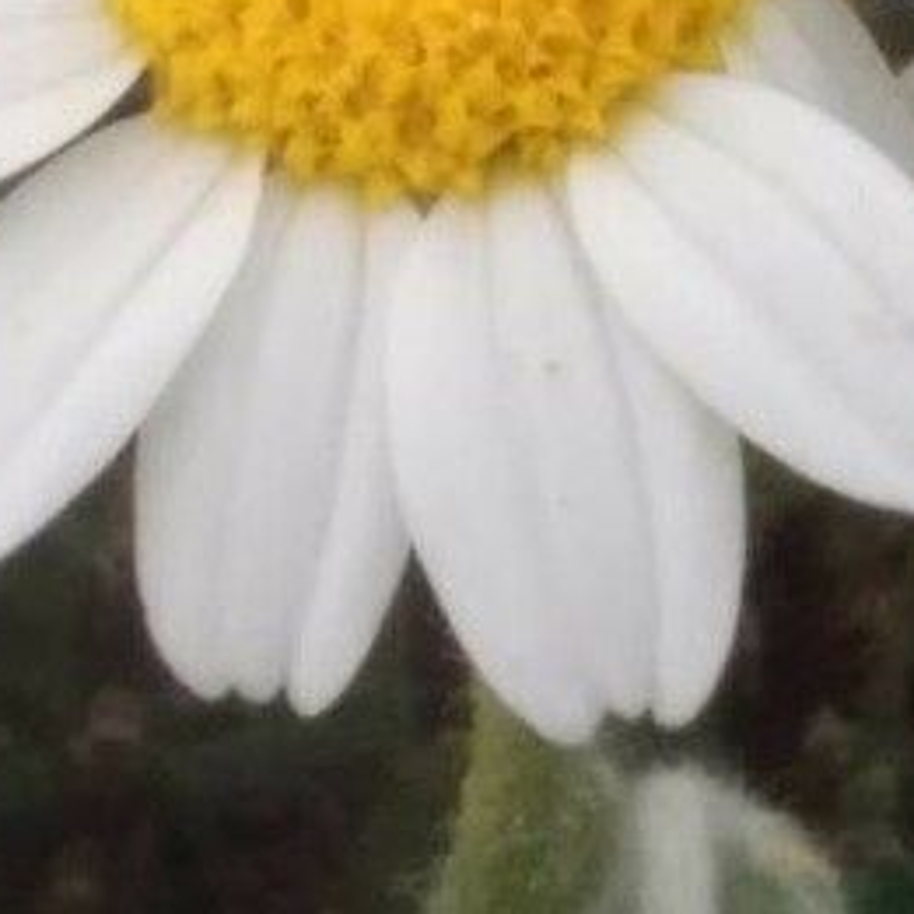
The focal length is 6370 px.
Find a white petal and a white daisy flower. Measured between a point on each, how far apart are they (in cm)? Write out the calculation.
White petal: at (478, 481), depth ~ 13.1 cm
White daisy flower: at (414, 54), depth ~ 13.8 cm
Offset across the image ~ 0.9 cm
Depth offset = 13.8 - 13.1 = 0.7 cm
Total distance = sqrt(offset across the image**2 + depth offset**2) = sqrt(0.9**2 + 0.7**2) = 1.1 cm
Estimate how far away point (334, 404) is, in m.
0.133
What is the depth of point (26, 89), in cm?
13.9
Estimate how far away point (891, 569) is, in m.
0.189
